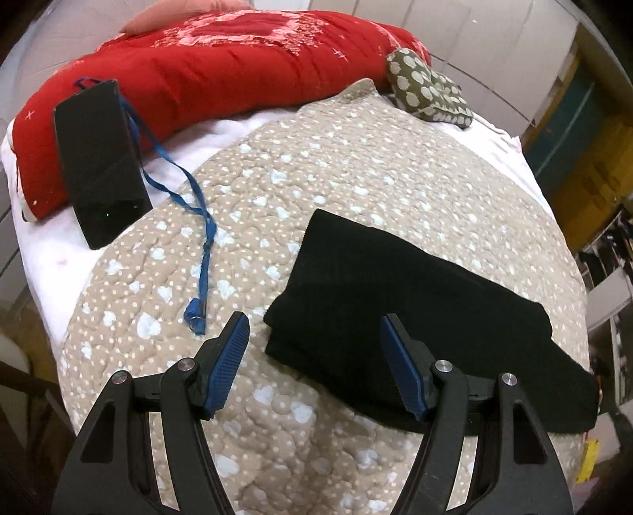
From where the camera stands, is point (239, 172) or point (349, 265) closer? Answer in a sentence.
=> Measured from the camera, the closer of point (239, 172) and point (349, 265) is point (349, 265).
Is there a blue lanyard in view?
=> yes
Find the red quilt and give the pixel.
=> (222, 71)
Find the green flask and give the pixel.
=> I don't see a green flask.
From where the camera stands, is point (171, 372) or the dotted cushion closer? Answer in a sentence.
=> Point (171, 372) and the dotted cushion differ in depth, and the closer of them is point (171, 372).
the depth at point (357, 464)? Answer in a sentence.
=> Measured from the camera, point (357, 464) is 117 millimetres away.
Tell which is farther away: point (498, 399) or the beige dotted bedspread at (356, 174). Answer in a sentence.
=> Looking at point (498, 399) and the beige dotted bedspread at (356, 174), the one further back is the beige dotted bedspread at (356, 174).
